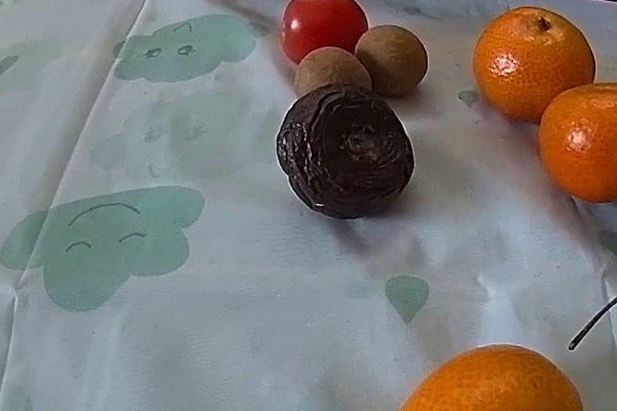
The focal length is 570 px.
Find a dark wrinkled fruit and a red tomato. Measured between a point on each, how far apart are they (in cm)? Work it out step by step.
Dark wrinkled fruit: pixel (346, 158), depth ≈ 14.7 cm
Red tomato: pixel (320, 15), depth ≈ 17.9 cm
Difference in the image plane ≈ 6.0 cm
Depth difference = 17.9 − 14.7 = 3.2 cm
Total distance = √(difference in the image plane² + depth difference²) = √(6.0² + 3.2²) = 6.8 cm
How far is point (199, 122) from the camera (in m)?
0.184
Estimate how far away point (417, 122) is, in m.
0.184
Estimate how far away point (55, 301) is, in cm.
14.7
